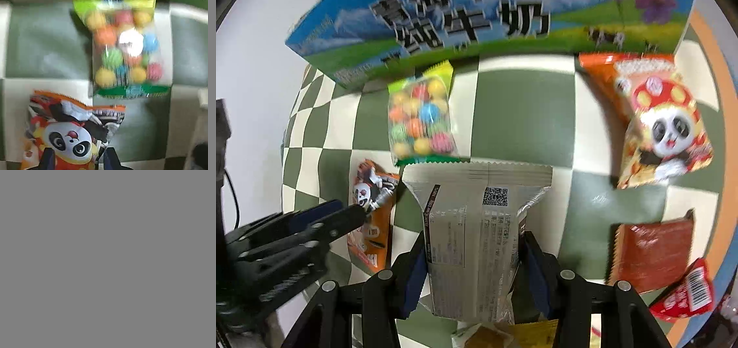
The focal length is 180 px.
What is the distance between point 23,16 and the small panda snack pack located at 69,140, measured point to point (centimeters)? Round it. 10 centimeters
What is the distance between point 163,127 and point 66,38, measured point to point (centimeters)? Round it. 10 centimeters
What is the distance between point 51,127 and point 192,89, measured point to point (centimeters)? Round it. 11 centimeters
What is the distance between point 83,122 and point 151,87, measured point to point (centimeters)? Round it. 5 centimeters
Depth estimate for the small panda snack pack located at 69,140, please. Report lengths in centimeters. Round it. 11 centimeters
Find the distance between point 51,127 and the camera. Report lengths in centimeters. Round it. 11 centimeters
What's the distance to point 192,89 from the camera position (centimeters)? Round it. 13 centimeters
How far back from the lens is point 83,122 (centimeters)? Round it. 12 centimeters
